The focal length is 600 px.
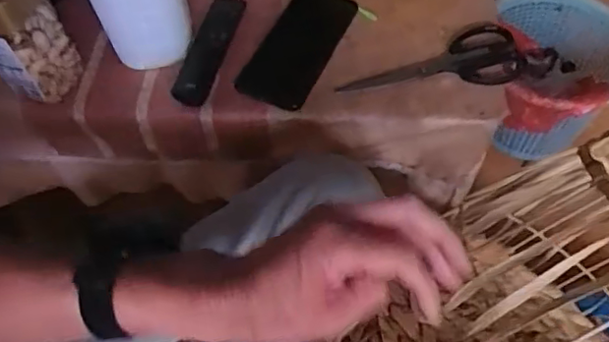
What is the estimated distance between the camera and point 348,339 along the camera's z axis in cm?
46.7

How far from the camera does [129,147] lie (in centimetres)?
68.8

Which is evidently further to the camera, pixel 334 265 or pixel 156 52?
pixel 156 52

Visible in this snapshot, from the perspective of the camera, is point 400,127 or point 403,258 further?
point 400,127

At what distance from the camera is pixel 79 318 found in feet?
1.285

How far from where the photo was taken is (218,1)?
689 mm

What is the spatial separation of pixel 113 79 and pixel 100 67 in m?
0.019

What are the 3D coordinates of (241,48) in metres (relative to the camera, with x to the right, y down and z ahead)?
(-0.068, -0.133, 0.647)

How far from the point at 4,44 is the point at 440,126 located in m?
0.420

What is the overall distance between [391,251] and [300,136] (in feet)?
0.986

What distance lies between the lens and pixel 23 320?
38.9 centimetres

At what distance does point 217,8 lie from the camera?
681 mm

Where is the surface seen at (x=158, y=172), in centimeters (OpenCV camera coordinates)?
(-17.0, 0.1, 71.4)

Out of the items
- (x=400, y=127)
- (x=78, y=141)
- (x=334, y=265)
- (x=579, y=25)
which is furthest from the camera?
(x=579, y=25)

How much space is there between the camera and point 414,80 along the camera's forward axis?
61.9 cm

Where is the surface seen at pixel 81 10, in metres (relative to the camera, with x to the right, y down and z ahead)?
(-0.264, -0.192, 0.715)

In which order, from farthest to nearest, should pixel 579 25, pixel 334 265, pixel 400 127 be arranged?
pixel 579 25, pixel 400 127, pixel 334 265

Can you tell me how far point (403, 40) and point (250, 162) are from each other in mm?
220

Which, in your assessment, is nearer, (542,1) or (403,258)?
(403,258)

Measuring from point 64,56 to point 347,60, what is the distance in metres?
0.289

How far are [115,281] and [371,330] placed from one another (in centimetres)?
19.6

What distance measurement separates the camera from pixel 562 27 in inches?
38.28

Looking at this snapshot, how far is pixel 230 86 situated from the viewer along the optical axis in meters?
0.617
